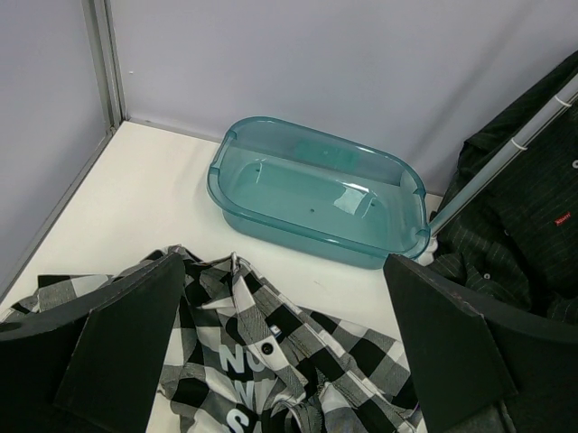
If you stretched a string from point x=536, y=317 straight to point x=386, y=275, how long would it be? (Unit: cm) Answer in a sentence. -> The actual distance between point x=536, y=317 and point x=386, y=275 is close to 7.3 centimeters.
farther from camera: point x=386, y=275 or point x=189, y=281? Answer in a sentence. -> As for point x=386, y=275 and point x=189, y=281, the farther away is point x=189, y=281.
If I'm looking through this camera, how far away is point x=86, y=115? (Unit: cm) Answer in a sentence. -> Seen from the camera, point x=86, y=115 lies at a depth of 60.4 centimeters.
